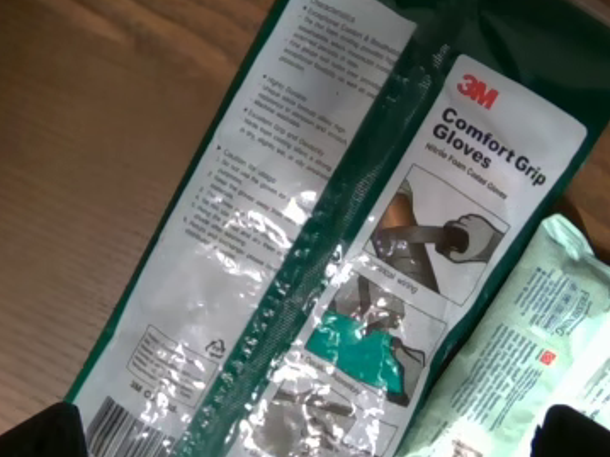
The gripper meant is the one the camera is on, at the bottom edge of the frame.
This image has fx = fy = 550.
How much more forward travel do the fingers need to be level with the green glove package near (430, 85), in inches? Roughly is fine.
6 inches.
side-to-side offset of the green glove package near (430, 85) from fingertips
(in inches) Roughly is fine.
Right: 2 inches.
